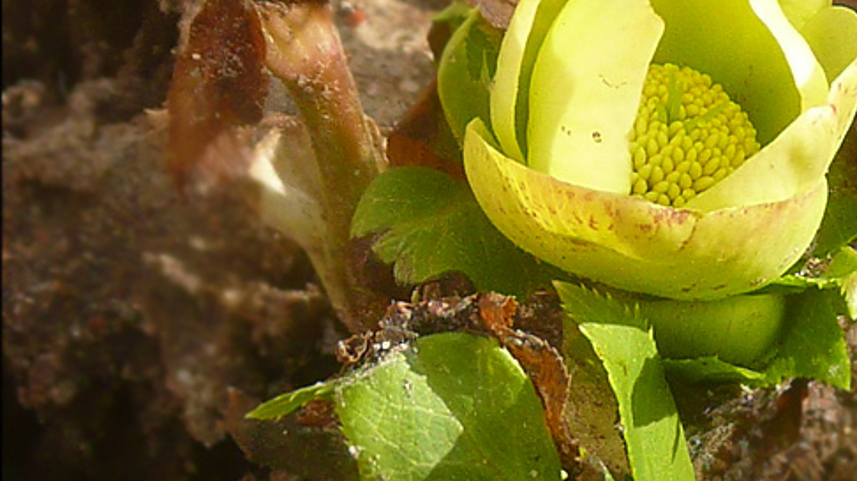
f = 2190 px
<question>What's the camera's distance to the green leaf at (653,446) in mm?</question>
<answer>257</answer>
